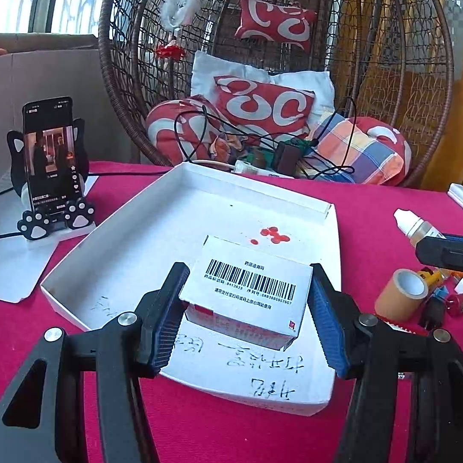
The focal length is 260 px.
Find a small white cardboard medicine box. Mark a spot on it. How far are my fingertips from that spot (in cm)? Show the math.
Where the fingertips would meet: pixel (245, 275), depth ≈ 13.1 cm
Small white cardboard medicine box: pixel (248, 294), depth ≈ 9.8 cm
Forward = object depth - fingertip depth = 9.8 - 13.1 = -3.3 cm
Right of the fingertips ≈ 0.1 cm
Down from the fingertips ≈ -0.1 cm
Straight-line distance = sqrt(forward^2 + right^2 + down^2) = sqrt((-3.3)^2 + 0.1^2 + (-0.1)^2) = 3.3 cm
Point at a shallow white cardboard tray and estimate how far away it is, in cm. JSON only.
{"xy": [124, 259], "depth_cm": 26.5}
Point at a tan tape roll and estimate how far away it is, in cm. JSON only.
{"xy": [399, 308], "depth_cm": 23.4}
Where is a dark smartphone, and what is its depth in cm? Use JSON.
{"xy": [53, 180], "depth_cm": 25.9}
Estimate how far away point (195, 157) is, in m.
0.500
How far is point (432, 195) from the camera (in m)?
0.594
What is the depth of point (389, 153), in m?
0.571
